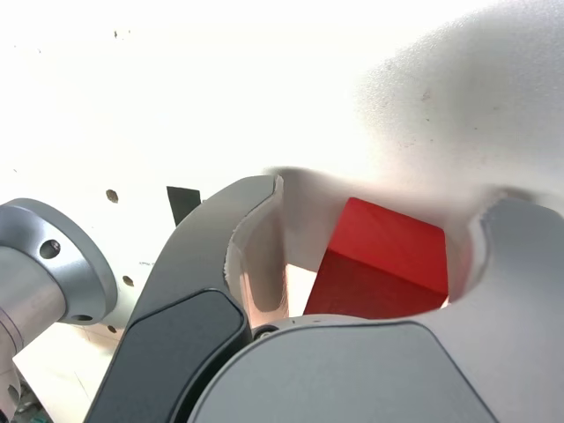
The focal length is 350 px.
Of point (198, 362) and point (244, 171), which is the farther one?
point (244, 171)

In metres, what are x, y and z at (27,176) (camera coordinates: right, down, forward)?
(-0.164, -0.023, 0.221)

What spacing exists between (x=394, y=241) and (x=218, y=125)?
9.0 centimetres

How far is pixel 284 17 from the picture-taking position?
0.124m

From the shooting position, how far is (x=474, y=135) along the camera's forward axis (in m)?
0.120

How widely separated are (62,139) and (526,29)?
218 millimetres

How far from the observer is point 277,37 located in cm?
12.8

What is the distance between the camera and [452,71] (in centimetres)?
11.4

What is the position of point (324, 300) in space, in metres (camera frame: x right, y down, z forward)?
(0.016, 0.032, 0.124)

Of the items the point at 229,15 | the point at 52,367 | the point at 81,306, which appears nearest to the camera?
the point at 229,15

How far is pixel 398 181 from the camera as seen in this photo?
0.137 m

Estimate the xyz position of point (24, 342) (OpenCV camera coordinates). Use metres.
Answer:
(-0.158, 0.081, 0.211)

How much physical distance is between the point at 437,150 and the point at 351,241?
0.047m

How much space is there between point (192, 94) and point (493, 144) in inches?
4.78

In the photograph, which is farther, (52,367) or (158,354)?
(52,367)

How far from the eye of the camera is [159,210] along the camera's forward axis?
7.59 inches

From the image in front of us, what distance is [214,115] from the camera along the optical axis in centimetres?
15.3

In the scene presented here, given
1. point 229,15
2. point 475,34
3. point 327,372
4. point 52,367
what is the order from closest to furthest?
1. point 327,372
2. point 475,34
3. point 229,15
4. point 52,367

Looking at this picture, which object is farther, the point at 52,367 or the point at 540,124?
the point at 52,367

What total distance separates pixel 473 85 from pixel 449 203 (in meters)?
0.044

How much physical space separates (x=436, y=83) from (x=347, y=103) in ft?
0.102

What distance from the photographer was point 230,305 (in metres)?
0.070

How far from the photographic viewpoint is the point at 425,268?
0.116 m
